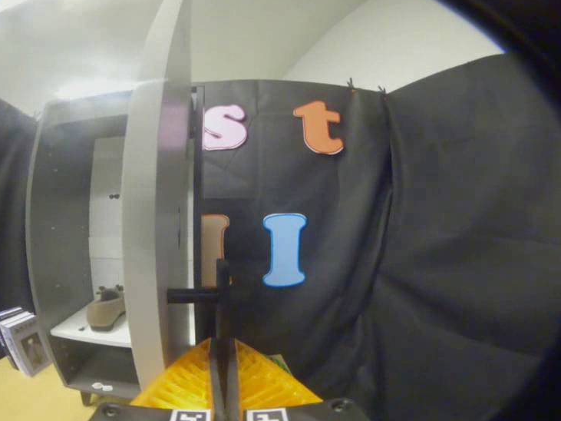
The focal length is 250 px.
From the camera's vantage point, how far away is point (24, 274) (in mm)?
629

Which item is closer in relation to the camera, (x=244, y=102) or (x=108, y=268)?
(x=108, y=268)

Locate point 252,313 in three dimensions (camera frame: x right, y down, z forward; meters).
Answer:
(-0.091, 0.429, 0.842)

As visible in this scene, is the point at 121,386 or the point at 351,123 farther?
the point at 351,123

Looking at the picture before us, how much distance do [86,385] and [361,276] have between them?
100.7 cm

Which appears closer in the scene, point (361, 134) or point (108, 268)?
point (108, 268)

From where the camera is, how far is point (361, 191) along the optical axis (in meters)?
0.901

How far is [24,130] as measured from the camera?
697 millimetres

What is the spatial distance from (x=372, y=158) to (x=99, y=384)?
122.4 centimetres

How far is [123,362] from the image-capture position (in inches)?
19.82

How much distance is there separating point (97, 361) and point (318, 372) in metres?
0.905

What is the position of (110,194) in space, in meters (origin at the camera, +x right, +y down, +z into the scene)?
(-0.506, -0.071, 0.640)

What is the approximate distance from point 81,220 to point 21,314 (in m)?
0.469

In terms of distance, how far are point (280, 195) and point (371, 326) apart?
70.4 cm

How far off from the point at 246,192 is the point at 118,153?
1.478 ft

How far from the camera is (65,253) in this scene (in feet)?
1.500

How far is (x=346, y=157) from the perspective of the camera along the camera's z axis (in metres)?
0.913

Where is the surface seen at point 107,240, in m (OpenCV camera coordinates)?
(-0.516, 0.093, 0.621)

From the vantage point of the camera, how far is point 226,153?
838 mm

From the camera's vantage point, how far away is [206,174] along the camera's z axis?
2.703ft

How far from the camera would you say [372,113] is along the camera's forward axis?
934 millimetres
